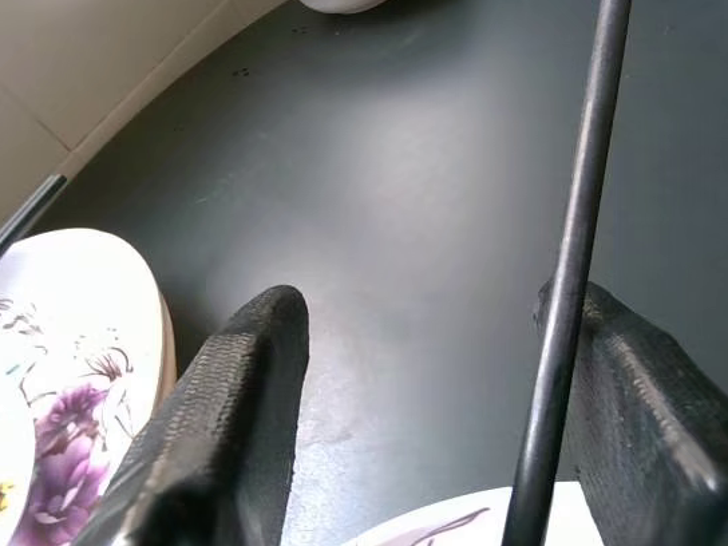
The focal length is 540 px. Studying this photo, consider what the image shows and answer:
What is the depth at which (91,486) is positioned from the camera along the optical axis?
18.9 cm

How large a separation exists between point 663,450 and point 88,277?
9.06 inches

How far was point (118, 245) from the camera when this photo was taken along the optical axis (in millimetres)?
234

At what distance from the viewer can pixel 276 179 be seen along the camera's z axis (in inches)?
10.88

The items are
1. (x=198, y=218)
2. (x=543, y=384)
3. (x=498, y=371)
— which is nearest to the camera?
(x=543, y=384)

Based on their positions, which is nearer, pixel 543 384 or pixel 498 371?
pixel 543 384

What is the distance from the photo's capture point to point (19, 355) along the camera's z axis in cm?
22.3

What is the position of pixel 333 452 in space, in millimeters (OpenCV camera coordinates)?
(-10, 58, 175)

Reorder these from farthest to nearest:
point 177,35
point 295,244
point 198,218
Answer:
point 177,35 → point 198,218 → point 295,244

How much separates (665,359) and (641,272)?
0.354 ft

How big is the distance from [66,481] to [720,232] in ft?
0.765

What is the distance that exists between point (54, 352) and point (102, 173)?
0.180m

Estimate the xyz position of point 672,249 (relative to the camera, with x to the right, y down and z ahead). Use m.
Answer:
(0.097, -0.007, 0.167)

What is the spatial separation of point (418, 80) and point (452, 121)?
4.4 cm

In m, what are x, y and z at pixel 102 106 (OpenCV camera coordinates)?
(-0.188, -0.120, 0.390)

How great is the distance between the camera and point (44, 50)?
0.355 metres

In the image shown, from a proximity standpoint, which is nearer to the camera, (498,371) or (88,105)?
(498,371)

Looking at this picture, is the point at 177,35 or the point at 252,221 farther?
the point at 177,35

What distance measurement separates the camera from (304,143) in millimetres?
286

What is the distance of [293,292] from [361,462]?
8.9cm

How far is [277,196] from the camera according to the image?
0.268 meters

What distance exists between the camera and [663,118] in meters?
0.197

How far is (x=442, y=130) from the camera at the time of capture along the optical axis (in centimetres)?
24.6
